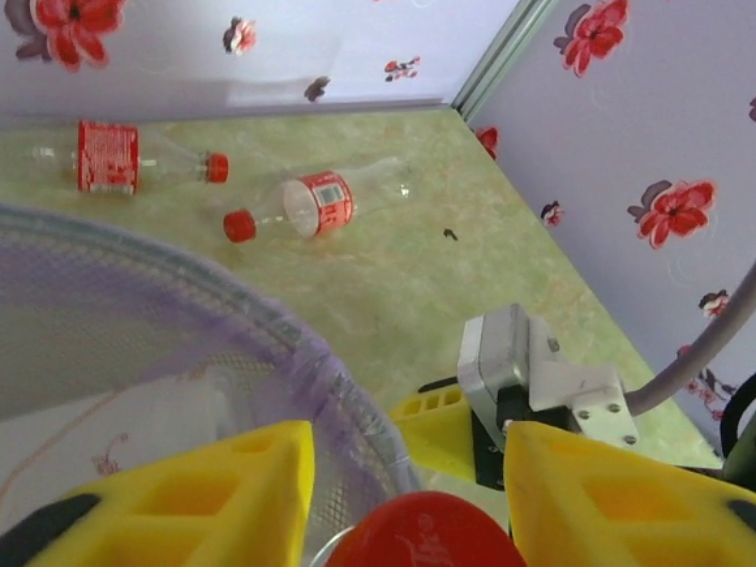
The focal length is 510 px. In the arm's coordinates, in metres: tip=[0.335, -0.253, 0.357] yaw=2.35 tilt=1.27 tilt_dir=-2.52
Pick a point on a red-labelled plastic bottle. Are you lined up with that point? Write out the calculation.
Red-labelled plastic bottle: at (97, 157)
Where the gripper would land if it went straight down: below the image
Offset right in the image ≈ -0.159 m
Offset up in the image ≈ 0.302 m
Image right, in the arm's axes = (cos(yaw), sin(yaw)) = (cos(2.35), sin(2.35)) = (-0.703, 0.711)
Image up, in the arm's axes = (-sin(yaw), cos(yaw)) = (-0.711, -0.703)
Move = offset right · image right + offset up · image up = -0.159 · (-0.703, 0.711) + 0.302 · (-0.711, -0.703) = (-0.103, -0.325) m
Target = tip + move = (0.335, -0.253) + (-0.103, -0.325) = (0.232, -0.578) m
Length of the move = √((-0.103)² + (-0.325)²) = 0.341 m
Lined up (within 0.02 m)? 0.341 ≥ 0.02, so no
